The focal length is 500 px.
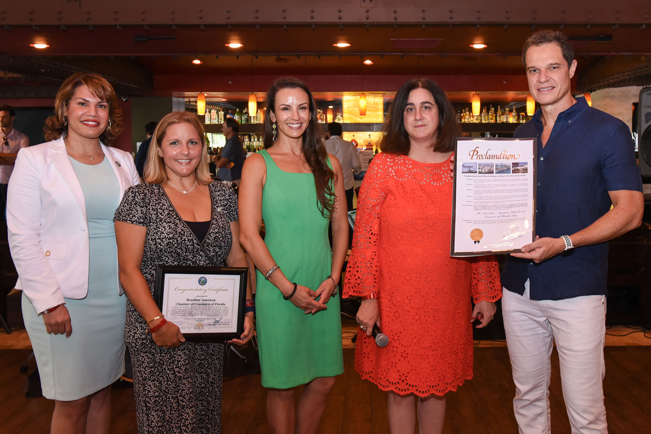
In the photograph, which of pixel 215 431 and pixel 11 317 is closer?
pixel 215 431

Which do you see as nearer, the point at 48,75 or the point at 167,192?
the point at 167,192

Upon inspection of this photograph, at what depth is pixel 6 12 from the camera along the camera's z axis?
5.08 m

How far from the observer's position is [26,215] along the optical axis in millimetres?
2008

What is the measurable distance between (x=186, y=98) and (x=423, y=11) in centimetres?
735

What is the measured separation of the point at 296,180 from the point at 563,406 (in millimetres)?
2306

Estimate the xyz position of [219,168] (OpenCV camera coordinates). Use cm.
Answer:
(-157, -72, 737)

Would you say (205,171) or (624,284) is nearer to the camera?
(205,171)

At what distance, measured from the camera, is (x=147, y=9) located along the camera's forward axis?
16.5 feet

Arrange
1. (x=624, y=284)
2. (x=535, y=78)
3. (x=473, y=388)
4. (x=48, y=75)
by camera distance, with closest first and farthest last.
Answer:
(x=535, y=78) < (x=473, y=388) < (x=624, y=284) < (x=48, y=75)

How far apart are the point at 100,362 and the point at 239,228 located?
2.73 feet

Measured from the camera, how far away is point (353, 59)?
32.3 ft

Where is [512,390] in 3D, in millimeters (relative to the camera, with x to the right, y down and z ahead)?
(1277, 1183, 3393)

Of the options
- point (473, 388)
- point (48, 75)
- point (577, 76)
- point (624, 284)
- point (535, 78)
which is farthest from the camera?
point (577, 76)

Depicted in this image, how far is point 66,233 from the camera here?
2.05 metres

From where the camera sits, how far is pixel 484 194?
1.87 m

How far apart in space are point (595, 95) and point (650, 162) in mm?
8922

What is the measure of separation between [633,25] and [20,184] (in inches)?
223

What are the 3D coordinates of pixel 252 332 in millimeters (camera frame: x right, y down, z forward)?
(-319, 505, 2182)

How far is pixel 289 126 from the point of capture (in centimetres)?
222

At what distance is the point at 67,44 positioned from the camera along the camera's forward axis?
598 cm

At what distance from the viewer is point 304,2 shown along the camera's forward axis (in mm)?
5000

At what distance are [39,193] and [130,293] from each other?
0.58 meters
